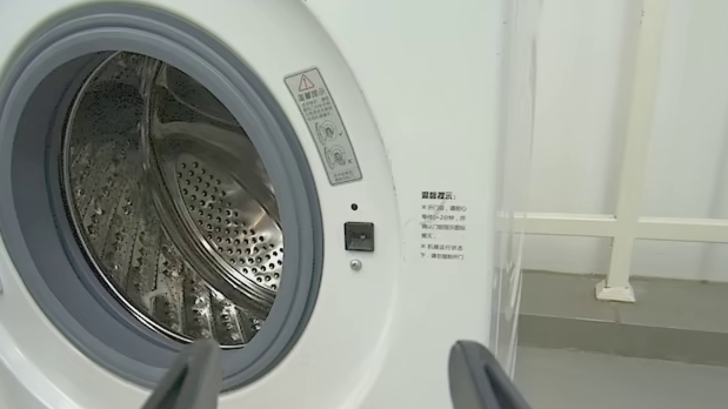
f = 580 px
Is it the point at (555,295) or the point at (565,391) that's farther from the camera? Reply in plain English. My answer is the point at (555,295).
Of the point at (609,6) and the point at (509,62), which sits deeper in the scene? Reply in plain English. The point at (609,6).
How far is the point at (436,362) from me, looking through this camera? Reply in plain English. The depth is 41.7 centimeters.
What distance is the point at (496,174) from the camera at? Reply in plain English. Approximately 38.1 centimeters.
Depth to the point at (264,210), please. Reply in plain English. 85.8 centimeters from the camera.
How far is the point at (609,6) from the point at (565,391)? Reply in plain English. 76.0 centimeters
